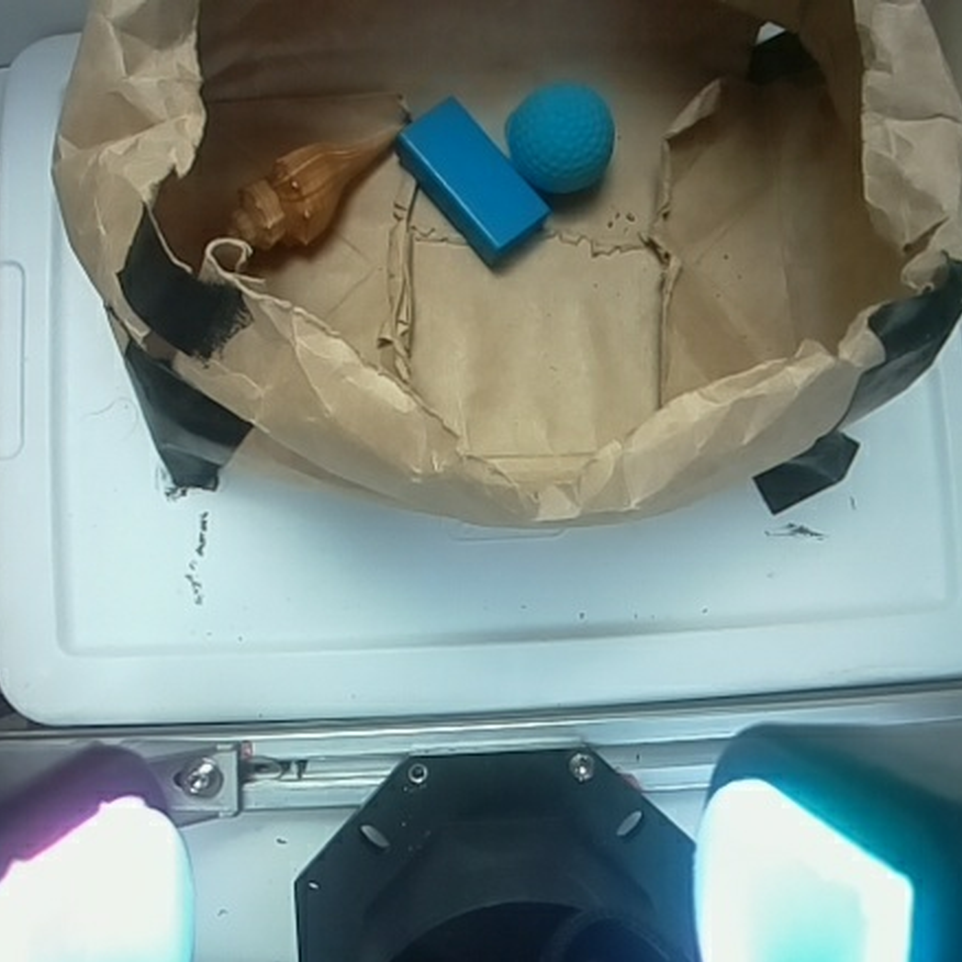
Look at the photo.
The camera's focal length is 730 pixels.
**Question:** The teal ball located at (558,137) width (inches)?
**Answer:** approximately 1.6 in

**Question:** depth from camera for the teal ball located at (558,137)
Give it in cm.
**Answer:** approximately 25.7 cm

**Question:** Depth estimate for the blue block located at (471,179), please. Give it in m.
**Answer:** approximately 0.274 m

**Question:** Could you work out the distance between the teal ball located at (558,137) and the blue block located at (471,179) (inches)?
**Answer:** approximately 1.4 in

